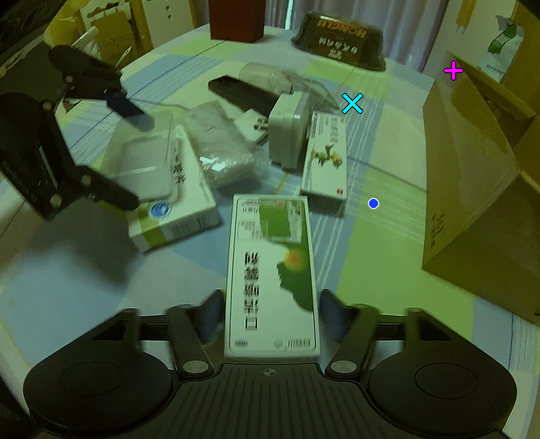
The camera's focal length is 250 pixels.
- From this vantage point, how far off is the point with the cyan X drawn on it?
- 0.319 m
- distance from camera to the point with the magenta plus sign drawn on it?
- 0.205 m
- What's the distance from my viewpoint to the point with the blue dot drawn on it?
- 0.227 m
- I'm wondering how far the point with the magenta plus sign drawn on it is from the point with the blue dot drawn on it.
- 0.227 m
